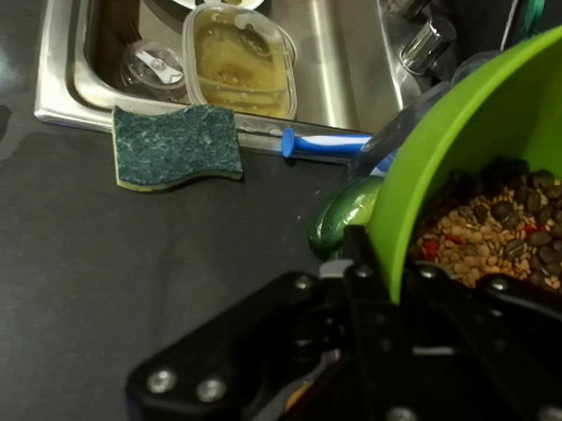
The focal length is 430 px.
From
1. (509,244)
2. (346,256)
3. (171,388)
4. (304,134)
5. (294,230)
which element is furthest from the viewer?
(304,134)

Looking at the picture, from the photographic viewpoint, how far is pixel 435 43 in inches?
21.45

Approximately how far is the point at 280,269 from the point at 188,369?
0.302 meters

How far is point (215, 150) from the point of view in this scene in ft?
1.281

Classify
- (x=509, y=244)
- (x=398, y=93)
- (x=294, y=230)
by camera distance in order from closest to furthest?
(x=509, y=244), (x=294, y=230), (x=398, y=93)

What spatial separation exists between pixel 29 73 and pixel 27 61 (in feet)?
0.041

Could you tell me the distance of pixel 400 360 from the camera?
8.3 centimetres

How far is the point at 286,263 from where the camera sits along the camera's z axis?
0.393m

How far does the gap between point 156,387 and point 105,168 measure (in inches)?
12.55

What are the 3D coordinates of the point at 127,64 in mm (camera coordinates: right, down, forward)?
(-190, -182, 542)

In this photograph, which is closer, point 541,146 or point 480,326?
point 480,326

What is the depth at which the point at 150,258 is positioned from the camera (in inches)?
13.91

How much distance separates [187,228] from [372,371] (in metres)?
0.312

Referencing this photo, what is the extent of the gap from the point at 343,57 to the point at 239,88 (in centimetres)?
20.1

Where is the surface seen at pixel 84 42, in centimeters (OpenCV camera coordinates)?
(-18.3, -15.7, 40.9)

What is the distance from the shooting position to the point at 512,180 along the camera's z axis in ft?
0.730

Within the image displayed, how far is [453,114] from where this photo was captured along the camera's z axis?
0.137 m

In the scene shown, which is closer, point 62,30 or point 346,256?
point 346,256

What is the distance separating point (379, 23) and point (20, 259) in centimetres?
52.4

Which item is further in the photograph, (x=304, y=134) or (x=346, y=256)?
(x=304, y=134)

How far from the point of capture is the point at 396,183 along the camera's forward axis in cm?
14.9

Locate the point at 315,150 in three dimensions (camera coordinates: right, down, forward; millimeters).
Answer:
(35, -60, 428)

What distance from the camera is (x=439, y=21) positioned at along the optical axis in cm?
55.4
